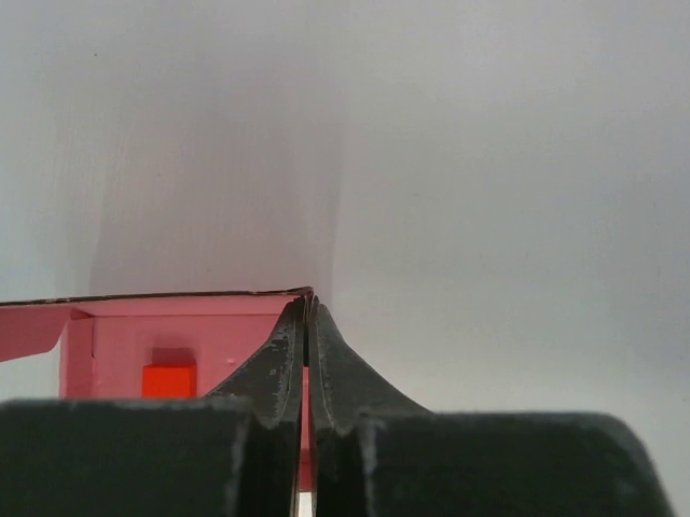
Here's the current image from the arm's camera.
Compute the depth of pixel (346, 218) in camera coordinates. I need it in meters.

0.245 m.

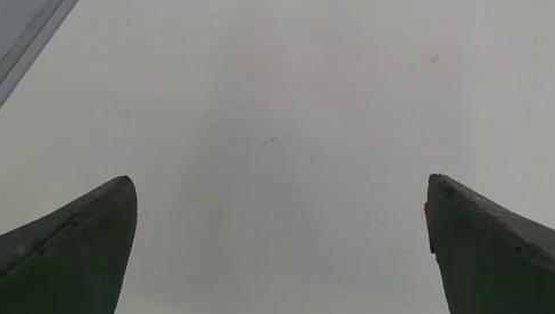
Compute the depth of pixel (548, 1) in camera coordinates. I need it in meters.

0.320 m.

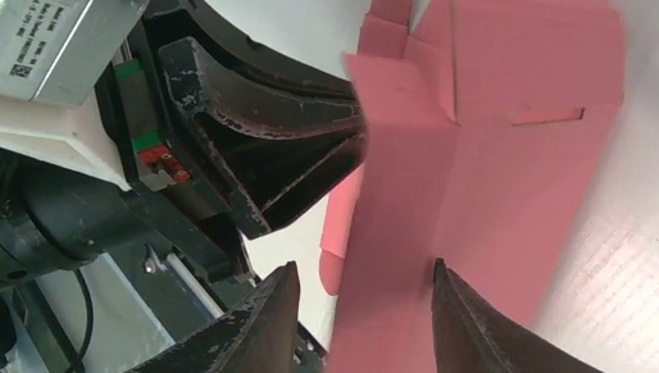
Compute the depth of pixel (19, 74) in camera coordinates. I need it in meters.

0.112 m.

